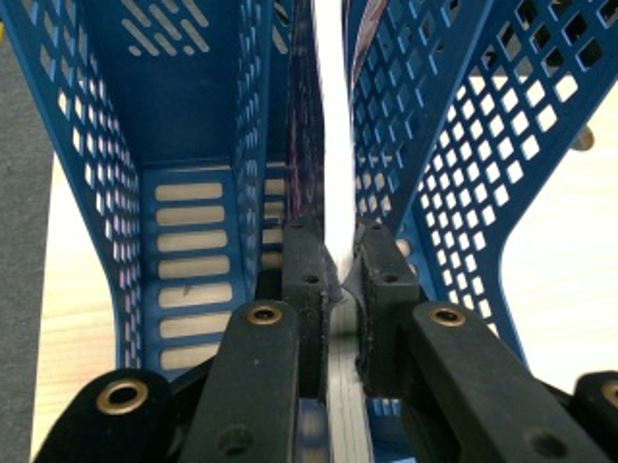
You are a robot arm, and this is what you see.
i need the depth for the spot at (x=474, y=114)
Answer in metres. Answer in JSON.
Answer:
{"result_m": 0.304}
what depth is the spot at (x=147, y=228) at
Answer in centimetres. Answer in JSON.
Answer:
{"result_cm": 35.3}
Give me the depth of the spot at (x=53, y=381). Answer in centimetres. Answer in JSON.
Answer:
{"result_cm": 30.5}
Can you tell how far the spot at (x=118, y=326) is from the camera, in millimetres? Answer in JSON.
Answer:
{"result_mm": 241}
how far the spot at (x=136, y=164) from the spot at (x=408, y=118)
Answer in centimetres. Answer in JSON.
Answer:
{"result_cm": 23.0}
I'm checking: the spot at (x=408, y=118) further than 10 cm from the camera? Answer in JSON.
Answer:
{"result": true}
